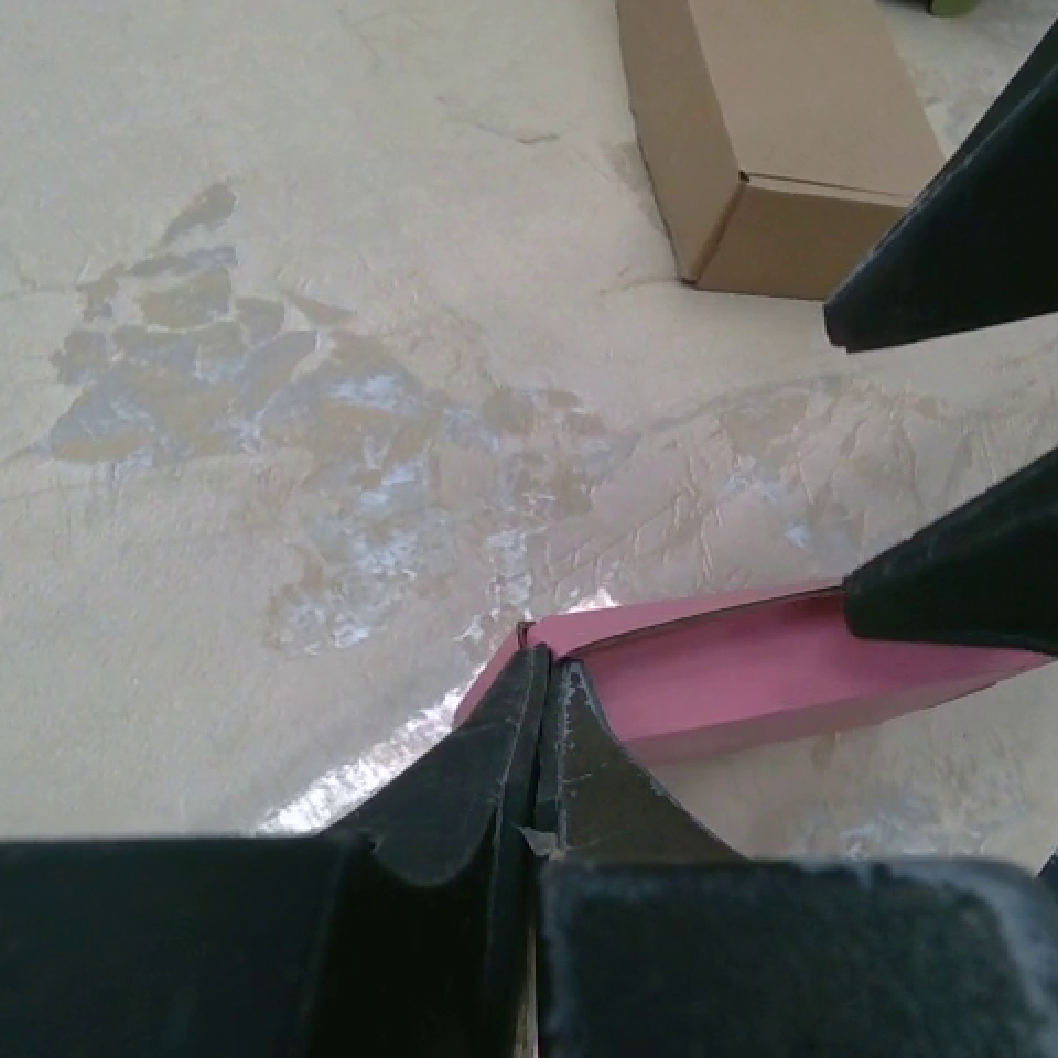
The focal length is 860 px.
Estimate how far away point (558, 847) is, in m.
0.073
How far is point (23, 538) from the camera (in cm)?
22.2
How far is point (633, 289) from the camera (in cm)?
32.0
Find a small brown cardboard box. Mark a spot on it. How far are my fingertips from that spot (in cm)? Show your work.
Where the fingertips would meet: pixel (550, 678), depth ≈ 14.8 cm
Small brown cardboard box: pixel (787, 142), depth ≈ 29.9 cm
Forward = object depth - fingertip depth = 29.9 - 14.8 = 15.1 cm
Right of the fingertips ≈ 7.5 cm
Down from the fingertips ≈ -16.2 cm
Distance = sqrt(forward^2 + right^2 + down^2) = sqrt(15.1^2 + 7.5^2 + (-16.2)^2) = 23.4 cm
